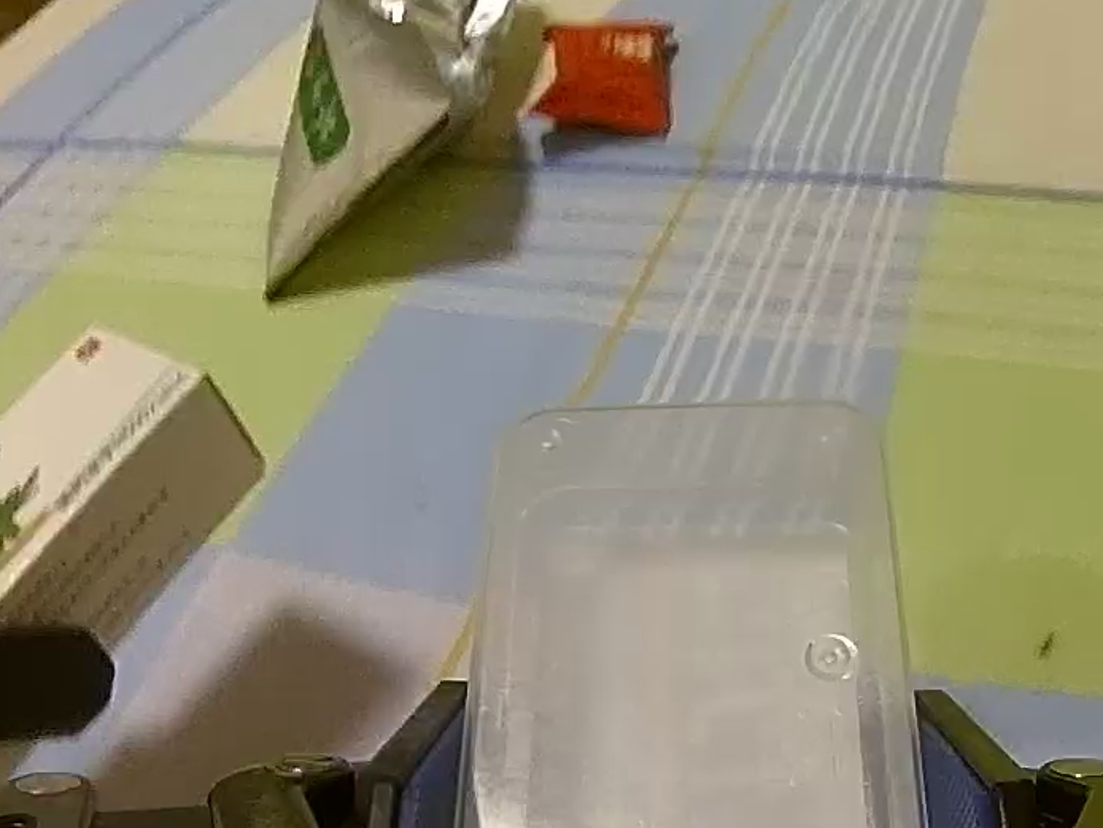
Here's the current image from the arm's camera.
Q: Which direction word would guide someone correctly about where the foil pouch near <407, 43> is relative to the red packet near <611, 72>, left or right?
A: left
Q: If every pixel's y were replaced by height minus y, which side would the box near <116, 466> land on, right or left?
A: left
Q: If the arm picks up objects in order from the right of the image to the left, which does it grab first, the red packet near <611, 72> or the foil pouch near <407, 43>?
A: the red packet
